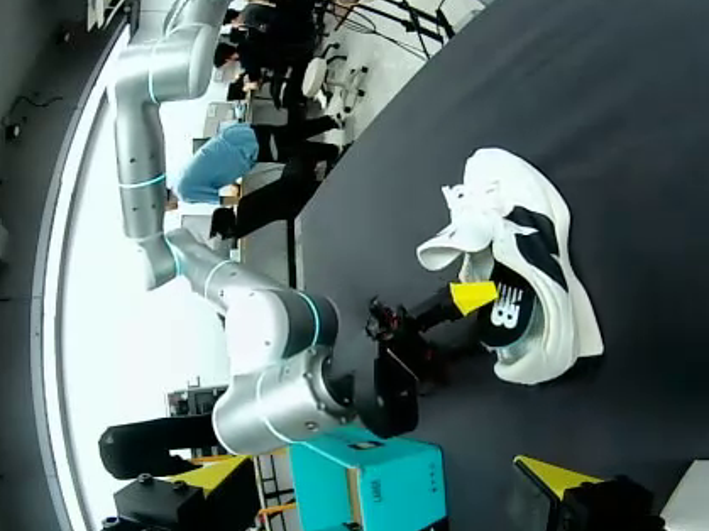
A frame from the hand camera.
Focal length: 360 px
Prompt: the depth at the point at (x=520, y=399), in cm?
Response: Roughly 39 centimetres.

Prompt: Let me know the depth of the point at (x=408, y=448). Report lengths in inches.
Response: Looks like 21 inches.

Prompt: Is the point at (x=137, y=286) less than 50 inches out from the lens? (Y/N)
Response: N

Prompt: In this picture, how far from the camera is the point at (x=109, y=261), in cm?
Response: 279 centimetres or so.

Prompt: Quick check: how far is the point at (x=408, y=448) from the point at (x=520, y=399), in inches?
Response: It comes to 9 inches.

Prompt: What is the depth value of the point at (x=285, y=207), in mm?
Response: About 2272 millimetres.

